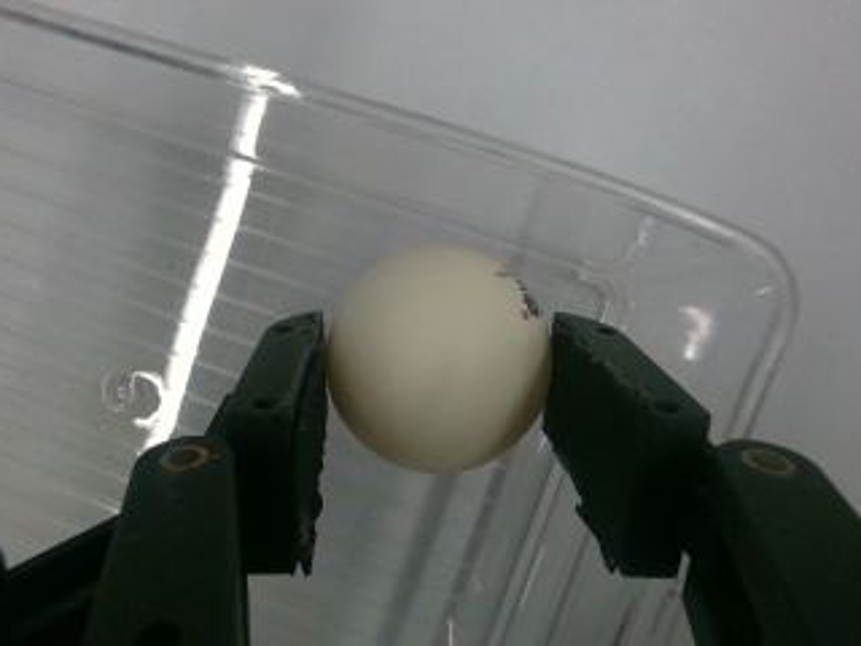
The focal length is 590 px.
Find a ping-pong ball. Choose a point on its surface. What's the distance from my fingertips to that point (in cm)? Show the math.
Where the fingertips would meet: at (437, 362), depth ≈ 11.4 cm
Ping-pong ball: at (437, 370), depth ≈ 8.0 cm
Forward = object depth - fingertip depth = 8.0 - 11.4 = -3.4 cm
Right of the fingertips ≈ -0.3 cm
Down from the fingertips ≈ -0.1 cm
Total distance = √(forward² + right² + down²) = √((-3.4)² + (-0.3)² + (-0.1)²) = 3.4 cm
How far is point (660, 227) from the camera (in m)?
0.167
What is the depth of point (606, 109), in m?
0.166
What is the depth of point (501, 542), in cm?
17.6
